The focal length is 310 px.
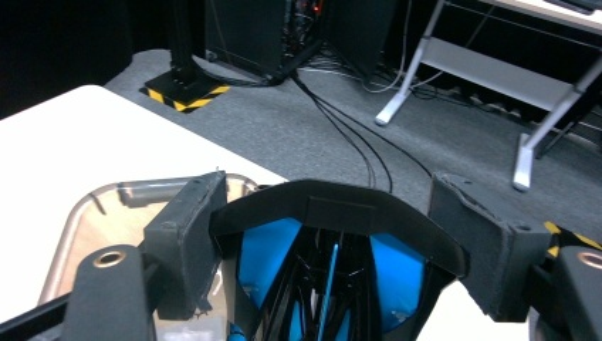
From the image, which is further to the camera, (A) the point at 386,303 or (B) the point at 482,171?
(B) the point at 482,171

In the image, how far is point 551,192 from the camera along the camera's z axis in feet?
4.850

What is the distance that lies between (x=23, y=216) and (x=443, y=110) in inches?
76.77

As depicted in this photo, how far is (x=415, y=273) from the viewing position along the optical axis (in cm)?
7.4

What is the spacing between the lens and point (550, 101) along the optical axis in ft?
5.022

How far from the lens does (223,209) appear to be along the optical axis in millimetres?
76

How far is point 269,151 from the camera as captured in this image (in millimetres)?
1412

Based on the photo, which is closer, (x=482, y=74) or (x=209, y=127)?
(x=209, y=127)

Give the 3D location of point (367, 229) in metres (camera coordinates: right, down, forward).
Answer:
(0.015, 0.014, 0.072)

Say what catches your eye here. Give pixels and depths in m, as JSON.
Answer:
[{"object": "bin", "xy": [91, 213], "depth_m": 0.267}]

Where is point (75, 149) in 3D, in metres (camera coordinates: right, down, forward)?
(-0.340, -0.031, 0.464)

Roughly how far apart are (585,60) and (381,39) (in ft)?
3.118

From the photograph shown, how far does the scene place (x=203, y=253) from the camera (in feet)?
0.247

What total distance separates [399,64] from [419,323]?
6.944 feet

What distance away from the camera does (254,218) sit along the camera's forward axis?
7.4 cm

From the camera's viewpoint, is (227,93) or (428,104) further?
(428,104)

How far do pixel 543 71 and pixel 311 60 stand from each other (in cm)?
127.8

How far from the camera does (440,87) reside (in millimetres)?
2006
